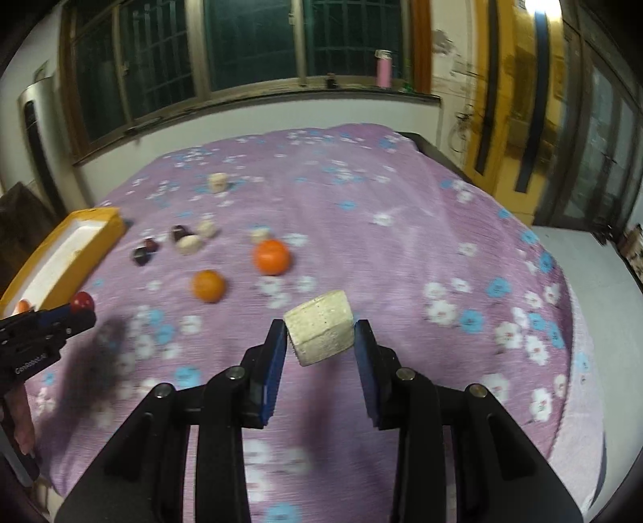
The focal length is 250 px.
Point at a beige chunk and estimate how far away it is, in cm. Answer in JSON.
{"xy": [320, 326], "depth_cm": 10.9}
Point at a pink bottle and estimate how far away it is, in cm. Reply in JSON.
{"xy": [385, 62], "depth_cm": 90.0}
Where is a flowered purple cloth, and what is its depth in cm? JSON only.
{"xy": [454, 285], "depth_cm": 19.5}
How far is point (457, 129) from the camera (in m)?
1.088
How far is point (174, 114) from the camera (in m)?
1.101
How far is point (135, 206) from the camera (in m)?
0.405
